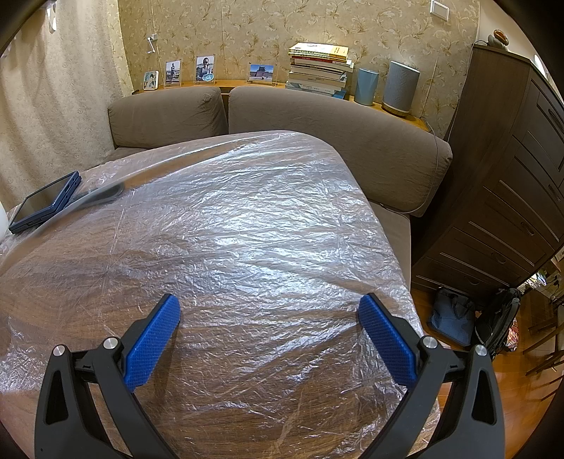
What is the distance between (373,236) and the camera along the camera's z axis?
0.426ft

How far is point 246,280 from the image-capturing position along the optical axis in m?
0.12

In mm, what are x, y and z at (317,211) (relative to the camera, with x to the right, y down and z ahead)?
(32, -17, 143)

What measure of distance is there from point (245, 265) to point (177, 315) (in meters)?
0.05

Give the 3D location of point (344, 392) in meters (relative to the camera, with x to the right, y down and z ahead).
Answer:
(0.035, 0.073, 0.078)

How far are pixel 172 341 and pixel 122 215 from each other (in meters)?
0.12

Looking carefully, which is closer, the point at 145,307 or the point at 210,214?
the point at 145,307

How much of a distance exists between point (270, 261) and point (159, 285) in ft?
0.22

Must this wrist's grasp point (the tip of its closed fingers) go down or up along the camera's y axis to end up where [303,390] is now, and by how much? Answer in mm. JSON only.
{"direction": "down", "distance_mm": 34}

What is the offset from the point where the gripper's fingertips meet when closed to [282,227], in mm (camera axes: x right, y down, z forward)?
(7, -42, 7)

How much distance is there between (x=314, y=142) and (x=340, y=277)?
0.465 feet

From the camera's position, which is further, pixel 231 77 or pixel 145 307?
pixel 231 77

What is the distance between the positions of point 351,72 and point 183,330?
1.00 meters

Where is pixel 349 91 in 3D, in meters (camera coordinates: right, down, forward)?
(0.345, -0.636, 0.742)

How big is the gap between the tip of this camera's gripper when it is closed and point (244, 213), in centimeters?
5.7

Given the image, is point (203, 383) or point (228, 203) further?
point (228, 203)

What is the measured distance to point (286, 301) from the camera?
10.8 centimetres

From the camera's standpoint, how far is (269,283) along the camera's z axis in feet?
0.38

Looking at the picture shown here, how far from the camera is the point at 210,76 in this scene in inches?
34.48

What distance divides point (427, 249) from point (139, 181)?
986 millimetres

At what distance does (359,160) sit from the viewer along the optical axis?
29.06 inches

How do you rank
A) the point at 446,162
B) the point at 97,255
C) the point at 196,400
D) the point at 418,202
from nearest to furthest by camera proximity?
the point at 196,400, the point at 97,255, the point at 446,162, the point at 418,202

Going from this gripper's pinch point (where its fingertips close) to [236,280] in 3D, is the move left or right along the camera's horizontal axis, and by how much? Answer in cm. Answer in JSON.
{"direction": "left", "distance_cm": 1.9}

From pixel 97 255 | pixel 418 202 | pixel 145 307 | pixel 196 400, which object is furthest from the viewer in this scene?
pixel 418 202

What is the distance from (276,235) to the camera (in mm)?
133

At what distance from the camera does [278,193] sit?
6.05 inches

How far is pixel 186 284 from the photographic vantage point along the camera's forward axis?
4.51 inches
